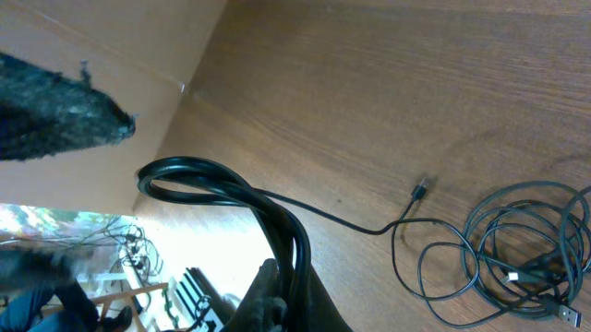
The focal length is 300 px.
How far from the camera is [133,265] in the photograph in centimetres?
228.6

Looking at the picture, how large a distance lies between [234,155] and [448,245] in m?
0.428

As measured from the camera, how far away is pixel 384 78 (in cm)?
45.1

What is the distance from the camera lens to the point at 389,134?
426 millimetres

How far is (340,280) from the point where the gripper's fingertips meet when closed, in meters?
0.355

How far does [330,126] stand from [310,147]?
0.047 metres

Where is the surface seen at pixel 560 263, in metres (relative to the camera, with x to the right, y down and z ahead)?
(0.252, 0.092, 0.280)

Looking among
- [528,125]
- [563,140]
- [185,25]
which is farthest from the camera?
[185,25]

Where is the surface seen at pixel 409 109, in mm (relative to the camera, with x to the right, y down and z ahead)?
(162, -78, 415)

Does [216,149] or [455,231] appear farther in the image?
[216,149]

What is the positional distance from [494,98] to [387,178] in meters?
0.158

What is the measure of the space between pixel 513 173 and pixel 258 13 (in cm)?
60.9

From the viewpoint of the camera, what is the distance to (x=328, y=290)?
42.6cm

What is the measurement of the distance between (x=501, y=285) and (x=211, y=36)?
81.0cm

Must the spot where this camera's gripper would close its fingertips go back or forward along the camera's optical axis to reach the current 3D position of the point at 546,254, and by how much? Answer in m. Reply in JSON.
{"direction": "forward", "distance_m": 0.192}

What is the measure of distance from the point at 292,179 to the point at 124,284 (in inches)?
94.49

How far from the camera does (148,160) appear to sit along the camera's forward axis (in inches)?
32.63

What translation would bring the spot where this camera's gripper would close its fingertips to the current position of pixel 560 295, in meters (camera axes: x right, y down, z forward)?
(0.236, 0.080, 0.168)

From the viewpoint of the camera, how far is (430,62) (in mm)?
412

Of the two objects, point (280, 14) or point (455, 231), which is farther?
point (280, 14)

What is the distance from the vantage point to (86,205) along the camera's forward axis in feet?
2.513

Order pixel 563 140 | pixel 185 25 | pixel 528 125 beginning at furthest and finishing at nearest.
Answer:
pixel 185 25 → pixel 528 125 → pixel 563 140

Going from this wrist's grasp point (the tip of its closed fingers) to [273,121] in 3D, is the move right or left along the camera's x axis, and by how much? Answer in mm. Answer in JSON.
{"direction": "left", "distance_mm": 36}

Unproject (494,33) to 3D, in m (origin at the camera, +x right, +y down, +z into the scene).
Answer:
(0.251, -0.165, 0.370)

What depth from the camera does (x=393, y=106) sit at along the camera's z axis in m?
0.430

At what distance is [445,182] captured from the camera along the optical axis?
0.366m

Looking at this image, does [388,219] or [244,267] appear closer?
[388,219]
